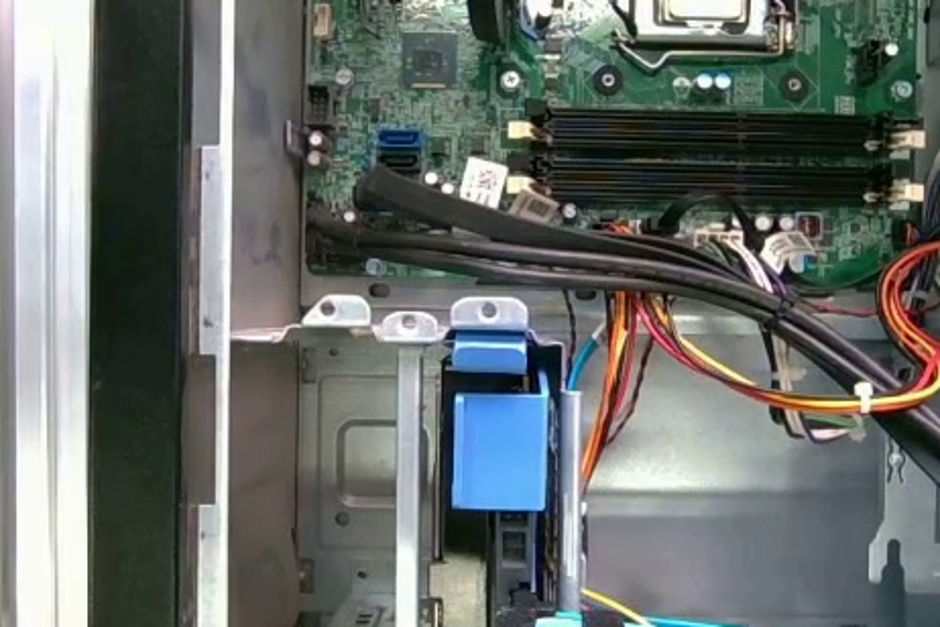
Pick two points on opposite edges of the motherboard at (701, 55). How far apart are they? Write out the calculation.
True size ≈ 24.5 cm
Endpoints: (310, 55), (916, 55)
Apparent size = 916 − 310 = 606 px
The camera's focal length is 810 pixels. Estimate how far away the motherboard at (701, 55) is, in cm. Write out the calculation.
Distance = focal length × true size ÷ apparent size = 810 × 24.5 ÷ 606 = 32.7 cm
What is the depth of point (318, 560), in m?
0.33
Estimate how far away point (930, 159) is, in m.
0.33
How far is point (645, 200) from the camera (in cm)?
31.7
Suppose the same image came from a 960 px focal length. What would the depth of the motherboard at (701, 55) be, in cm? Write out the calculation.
Distance = focal length × true size ÷ apparent size = 960 × 24.5 ÷ 606 = 38.8 cm
